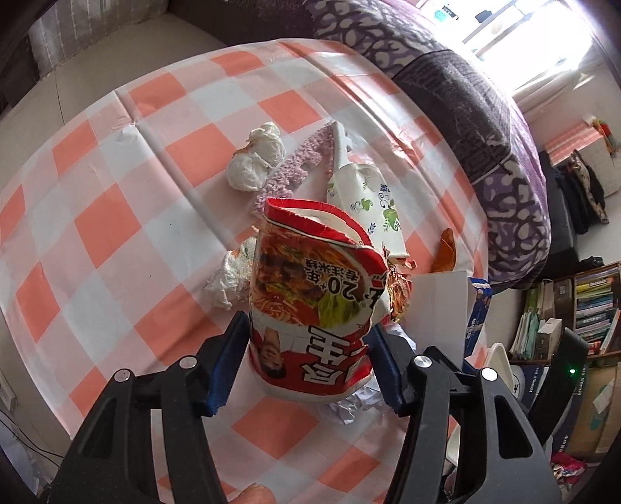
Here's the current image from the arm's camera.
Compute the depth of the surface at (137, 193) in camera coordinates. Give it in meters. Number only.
0.162

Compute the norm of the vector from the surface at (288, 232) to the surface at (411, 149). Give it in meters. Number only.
0.283

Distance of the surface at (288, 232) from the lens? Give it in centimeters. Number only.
8.6

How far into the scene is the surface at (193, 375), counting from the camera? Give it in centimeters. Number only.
6.8

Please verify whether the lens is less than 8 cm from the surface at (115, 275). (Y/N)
N.

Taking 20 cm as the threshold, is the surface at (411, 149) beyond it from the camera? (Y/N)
Y.

